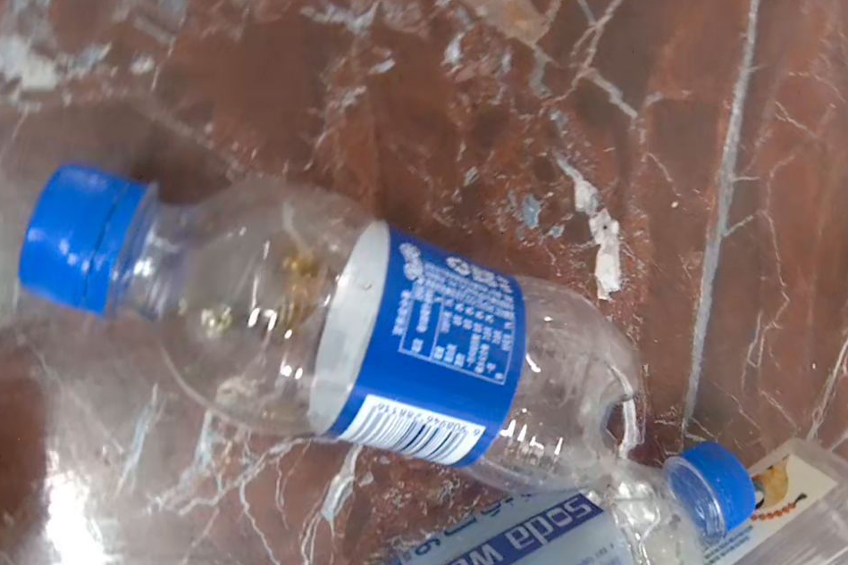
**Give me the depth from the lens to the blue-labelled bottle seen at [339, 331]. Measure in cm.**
14.1 centimeters

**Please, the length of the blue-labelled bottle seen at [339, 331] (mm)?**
161 millimeters

